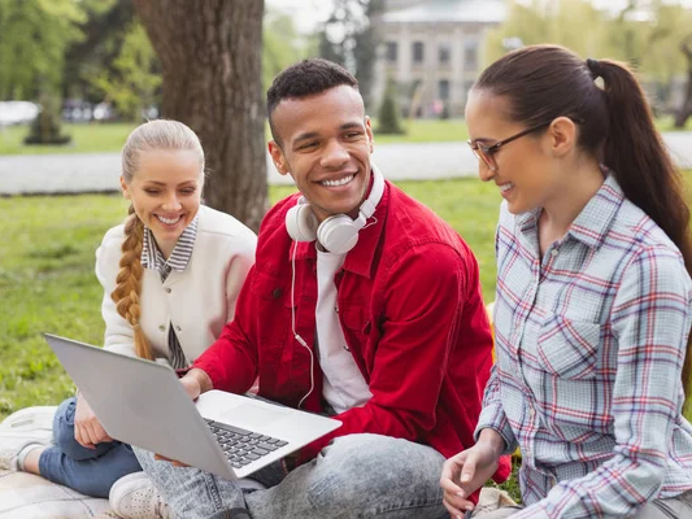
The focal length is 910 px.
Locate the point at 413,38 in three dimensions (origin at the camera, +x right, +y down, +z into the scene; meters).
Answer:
(5.21, -17.08, 70.52)

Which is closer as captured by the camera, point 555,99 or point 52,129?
point 555,99

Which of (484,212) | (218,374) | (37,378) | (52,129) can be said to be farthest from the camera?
(52,129)

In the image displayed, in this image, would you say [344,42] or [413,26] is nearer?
[344,42]

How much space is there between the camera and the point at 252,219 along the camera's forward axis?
17.5ft

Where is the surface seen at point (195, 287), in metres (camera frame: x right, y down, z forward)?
(-0.53, 0.10, 3.25)

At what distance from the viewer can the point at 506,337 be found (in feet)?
7.73

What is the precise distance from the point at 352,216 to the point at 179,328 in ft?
3.00

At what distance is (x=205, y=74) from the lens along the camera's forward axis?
16.9 ft

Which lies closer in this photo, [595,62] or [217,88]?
[595,62]

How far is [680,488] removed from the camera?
6.83ft

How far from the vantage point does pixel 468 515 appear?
246cm

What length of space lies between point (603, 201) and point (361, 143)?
0.84 meters

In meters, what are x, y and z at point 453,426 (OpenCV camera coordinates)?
(0.32, 0.50, 2.73)

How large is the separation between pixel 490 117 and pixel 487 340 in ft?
2.89

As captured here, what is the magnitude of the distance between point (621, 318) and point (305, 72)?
1226 mm

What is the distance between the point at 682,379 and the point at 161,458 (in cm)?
143

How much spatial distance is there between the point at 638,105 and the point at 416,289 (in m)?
0.80

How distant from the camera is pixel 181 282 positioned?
10.7 ft

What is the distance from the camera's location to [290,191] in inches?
443

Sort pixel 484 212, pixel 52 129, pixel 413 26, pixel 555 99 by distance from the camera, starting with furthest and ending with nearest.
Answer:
1. pixel 413 26
2. pixel 52 129
3. pixel 484 212
4. pixel 555 99

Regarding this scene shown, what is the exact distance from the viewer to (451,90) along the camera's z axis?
7124cm

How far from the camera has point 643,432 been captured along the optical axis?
193cm
